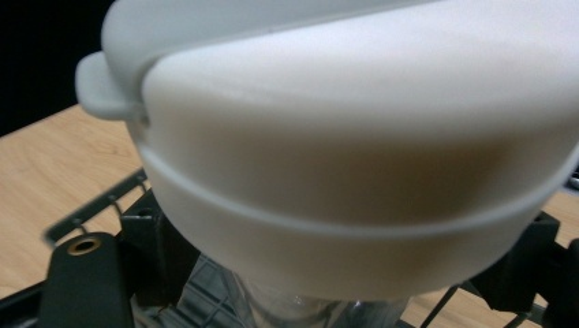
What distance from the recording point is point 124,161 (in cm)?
34.3

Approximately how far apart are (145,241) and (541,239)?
0.09 m

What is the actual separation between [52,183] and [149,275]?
1.062 ft

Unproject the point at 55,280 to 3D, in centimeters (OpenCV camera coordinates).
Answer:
(-4.4, 2.2, 5.5)

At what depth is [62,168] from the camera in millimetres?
331

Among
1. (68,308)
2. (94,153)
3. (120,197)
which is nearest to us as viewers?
(68,308)

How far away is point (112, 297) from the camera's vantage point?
52 mm

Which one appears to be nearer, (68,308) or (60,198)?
(68,308)

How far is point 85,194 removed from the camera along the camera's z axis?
302 mm

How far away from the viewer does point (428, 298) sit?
229mm

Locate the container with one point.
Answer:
[355, 170]

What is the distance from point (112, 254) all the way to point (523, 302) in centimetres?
9.5

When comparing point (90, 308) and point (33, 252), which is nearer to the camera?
point (90, 308)

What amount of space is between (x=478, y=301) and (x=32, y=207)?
1.338 feet

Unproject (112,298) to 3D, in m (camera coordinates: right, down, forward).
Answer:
(-0.031, 0.024, 0.052)

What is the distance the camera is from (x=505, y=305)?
72 millimetres

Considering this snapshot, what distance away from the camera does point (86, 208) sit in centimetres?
15.6

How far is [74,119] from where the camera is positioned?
0.41m
